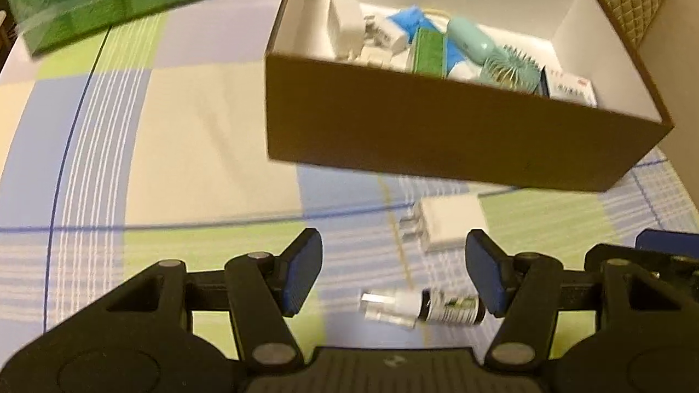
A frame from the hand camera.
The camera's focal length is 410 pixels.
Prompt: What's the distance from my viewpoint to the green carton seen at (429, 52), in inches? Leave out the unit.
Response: 14.5

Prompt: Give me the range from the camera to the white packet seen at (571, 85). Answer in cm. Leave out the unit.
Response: 42.0

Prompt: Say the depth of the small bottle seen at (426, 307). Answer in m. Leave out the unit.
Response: 0.265

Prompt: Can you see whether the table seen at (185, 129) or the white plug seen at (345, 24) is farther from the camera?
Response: white plug

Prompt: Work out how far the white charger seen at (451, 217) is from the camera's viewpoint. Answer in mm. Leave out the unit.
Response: 310

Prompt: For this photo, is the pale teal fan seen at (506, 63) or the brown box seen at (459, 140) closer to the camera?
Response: brown box

